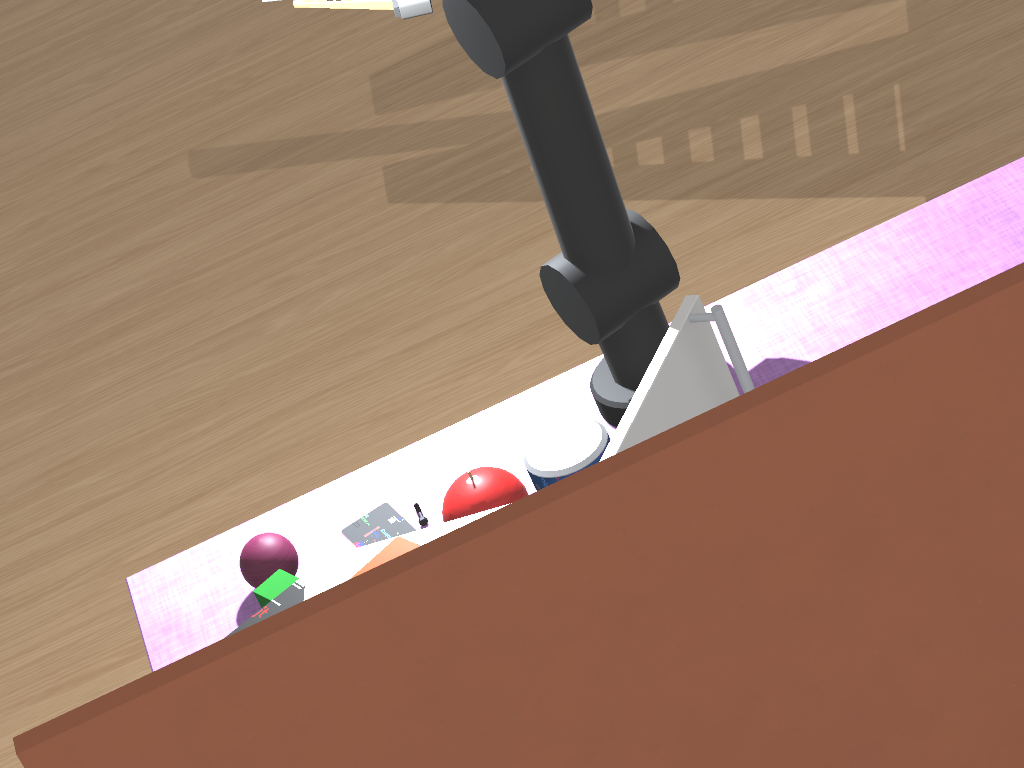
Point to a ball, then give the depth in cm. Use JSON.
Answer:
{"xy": [267, 558], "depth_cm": 320.0}

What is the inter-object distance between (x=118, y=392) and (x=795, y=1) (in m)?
1.320

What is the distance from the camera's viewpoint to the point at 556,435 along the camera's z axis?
3212mm

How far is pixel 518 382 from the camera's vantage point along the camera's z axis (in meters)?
5.063

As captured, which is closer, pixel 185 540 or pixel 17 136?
pixel 185 540

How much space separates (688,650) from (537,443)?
82.3 centimetres

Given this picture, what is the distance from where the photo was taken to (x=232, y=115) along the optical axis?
607.5 centimetres

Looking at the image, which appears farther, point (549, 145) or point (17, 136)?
point (17, 136)

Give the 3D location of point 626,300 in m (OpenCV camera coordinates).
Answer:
(0.108, -0.079, 3.154)

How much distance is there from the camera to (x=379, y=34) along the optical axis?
20.083ft

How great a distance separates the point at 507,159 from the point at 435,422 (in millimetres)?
703

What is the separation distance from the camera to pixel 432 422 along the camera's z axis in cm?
506.1

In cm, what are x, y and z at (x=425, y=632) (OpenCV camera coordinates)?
(-6.0, 17.4, 234.1)

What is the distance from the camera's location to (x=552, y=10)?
9.661 ft

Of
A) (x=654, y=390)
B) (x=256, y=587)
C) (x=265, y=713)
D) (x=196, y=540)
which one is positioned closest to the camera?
(x=265, y=713)

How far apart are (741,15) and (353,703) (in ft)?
11.454

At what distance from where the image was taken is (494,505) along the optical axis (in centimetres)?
310.8

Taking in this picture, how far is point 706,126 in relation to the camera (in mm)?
5457
